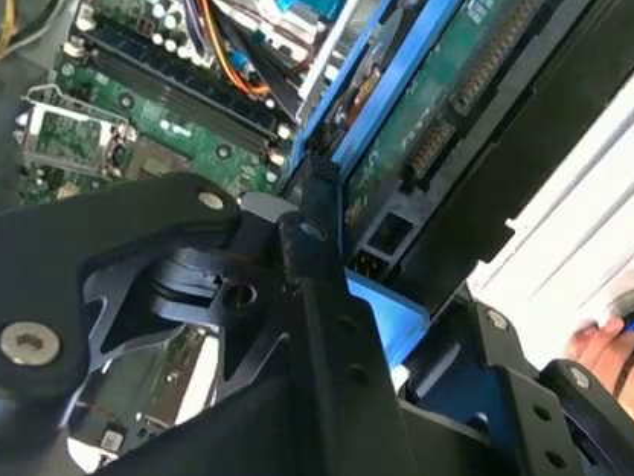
the disk located at (x=454, y=87) depth (from camera): 11.5 centimeters
the surface at (x=483, y=386) range from camera: 10.6 centimeters
camera-nearest of the surface at (x=6, y=217) and the surface at (x=169, y=388): the surface at (x=6, y=217)
